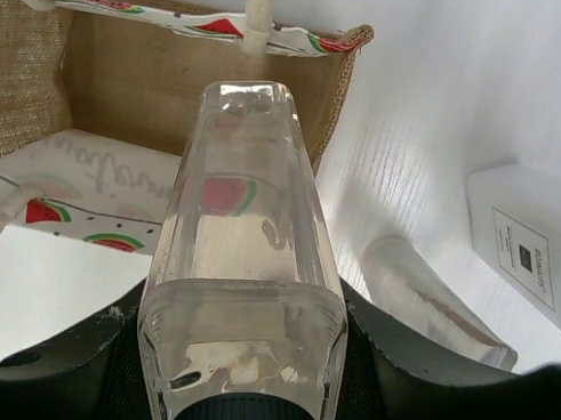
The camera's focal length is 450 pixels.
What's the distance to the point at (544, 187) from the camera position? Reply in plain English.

Relative to the camera, the point at (544, 187) sits at a depth of 12 in.

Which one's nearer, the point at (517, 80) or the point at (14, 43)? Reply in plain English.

Checking the point at (517, 80) against the point at (14, 43), the one with less depth is the point at (14, 43).

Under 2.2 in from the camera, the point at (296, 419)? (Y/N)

N

